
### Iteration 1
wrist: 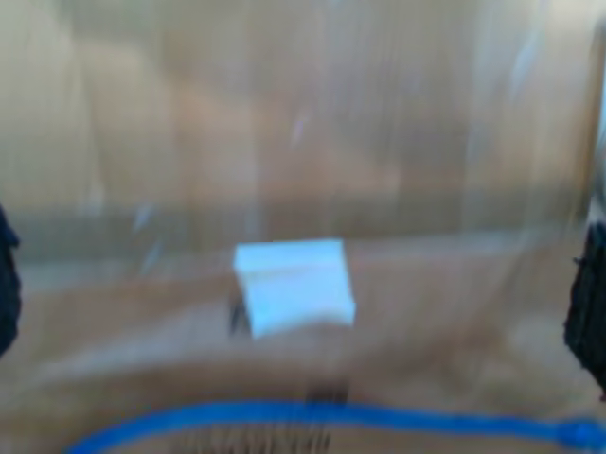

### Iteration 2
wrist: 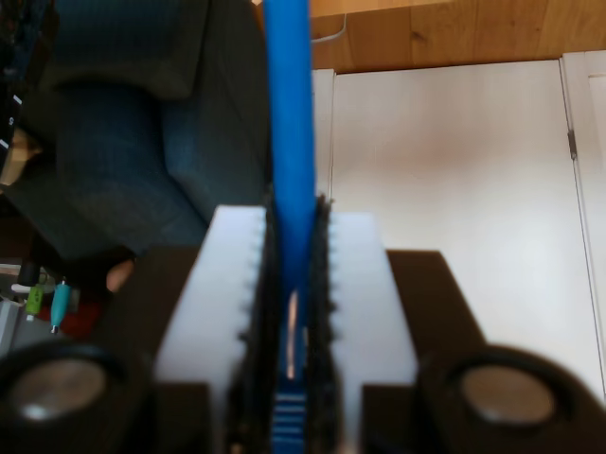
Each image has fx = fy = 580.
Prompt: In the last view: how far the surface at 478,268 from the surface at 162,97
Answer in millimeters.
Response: 1054

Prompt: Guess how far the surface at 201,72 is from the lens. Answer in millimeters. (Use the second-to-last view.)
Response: 287


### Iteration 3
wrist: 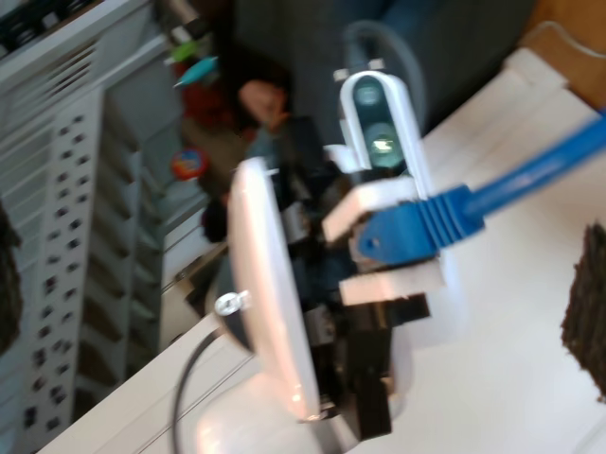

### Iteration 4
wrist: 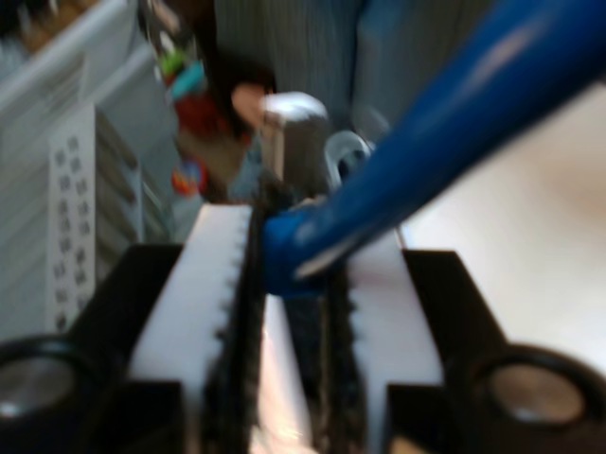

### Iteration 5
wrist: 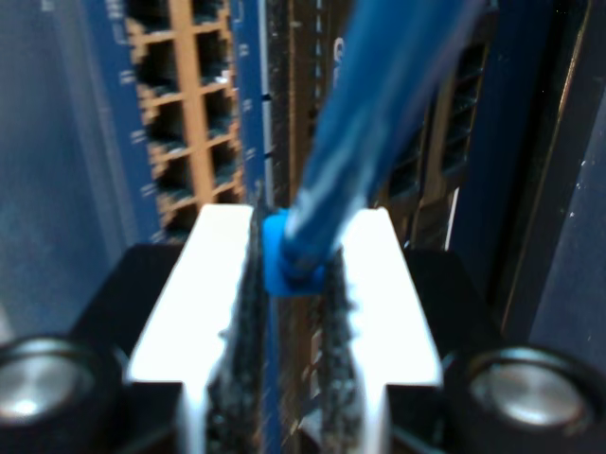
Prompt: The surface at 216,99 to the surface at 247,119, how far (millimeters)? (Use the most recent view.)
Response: 10


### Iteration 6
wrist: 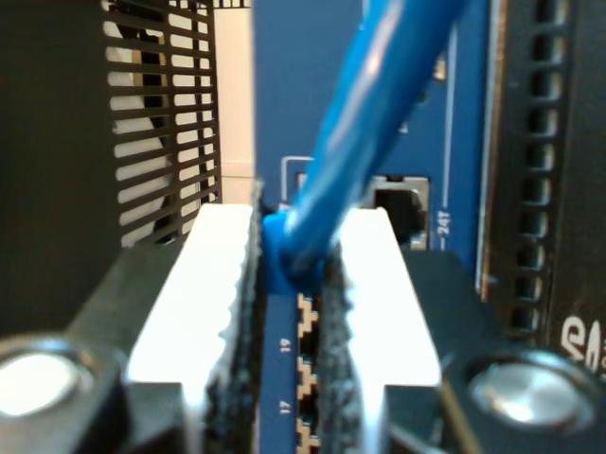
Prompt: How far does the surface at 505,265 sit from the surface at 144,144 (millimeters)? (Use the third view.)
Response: 3421

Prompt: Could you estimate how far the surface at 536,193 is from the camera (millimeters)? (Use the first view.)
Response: 347

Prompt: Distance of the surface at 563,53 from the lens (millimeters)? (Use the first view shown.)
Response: 316

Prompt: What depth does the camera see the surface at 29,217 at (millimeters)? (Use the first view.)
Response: 300

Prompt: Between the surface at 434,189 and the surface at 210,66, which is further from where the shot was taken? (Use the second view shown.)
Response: surface at 434,189

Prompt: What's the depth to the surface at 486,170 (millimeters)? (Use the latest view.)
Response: 104

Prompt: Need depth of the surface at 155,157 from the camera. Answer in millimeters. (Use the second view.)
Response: 1182

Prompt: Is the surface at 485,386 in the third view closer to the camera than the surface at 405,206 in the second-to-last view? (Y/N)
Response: N

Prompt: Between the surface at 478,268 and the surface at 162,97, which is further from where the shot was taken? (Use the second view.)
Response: surface at 478,268

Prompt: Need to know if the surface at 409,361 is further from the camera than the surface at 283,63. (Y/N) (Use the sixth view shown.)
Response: N

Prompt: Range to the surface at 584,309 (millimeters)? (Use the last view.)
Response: 102

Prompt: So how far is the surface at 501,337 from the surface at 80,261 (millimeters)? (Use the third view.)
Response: 2457

